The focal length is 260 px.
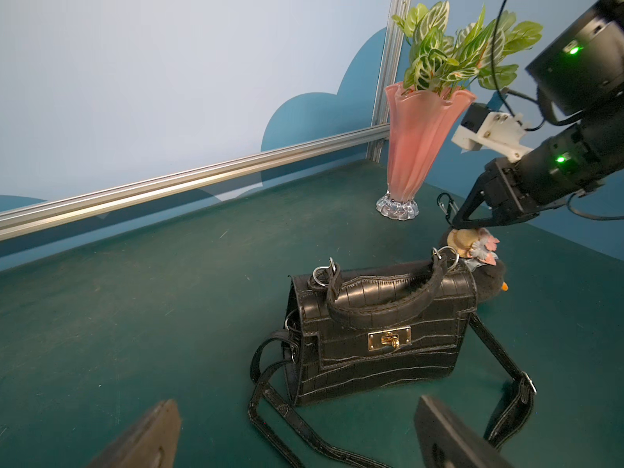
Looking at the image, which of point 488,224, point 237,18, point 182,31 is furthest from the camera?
point 237,18

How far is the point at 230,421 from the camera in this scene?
0.247 m

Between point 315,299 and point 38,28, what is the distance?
1.554 ft

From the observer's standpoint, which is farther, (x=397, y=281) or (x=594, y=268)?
(x=594, y=268)

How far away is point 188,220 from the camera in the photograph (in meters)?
0.481

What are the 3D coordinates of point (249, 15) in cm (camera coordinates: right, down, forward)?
(-11.0, -35.7, 46.1)

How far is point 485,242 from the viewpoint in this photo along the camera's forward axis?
0.377 meters

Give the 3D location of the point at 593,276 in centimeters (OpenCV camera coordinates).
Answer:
(44.2, 6.3, 43.1)

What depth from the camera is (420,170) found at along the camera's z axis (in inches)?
18.84

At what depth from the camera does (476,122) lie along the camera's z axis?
33.7 centimetres

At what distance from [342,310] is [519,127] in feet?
1.014

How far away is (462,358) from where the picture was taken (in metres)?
0.313

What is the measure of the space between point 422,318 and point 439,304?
0.71 inches

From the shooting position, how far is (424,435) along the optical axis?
8.4 cm

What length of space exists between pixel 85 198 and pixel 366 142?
59.2cm

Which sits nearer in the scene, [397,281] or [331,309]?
[331,309]

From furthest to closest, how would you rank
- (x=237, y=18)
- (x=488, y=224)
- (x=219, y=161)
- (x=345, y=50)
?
(x=345, y=50) > (x=219, y=161) > (x=237, y=18) > (x=488, y=224)

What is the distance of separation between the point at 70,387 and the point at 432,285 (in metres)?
0.369

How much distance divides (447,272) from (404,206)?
1.027ft

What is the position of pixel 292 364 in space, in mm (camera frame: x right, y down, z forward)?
(-22, 135, 285)

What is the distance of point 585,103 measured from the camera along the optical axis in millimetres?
236

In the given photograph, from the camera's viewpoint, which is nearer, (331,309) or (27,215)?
(331,309)

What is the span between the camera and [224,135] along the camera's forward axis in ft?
1.729
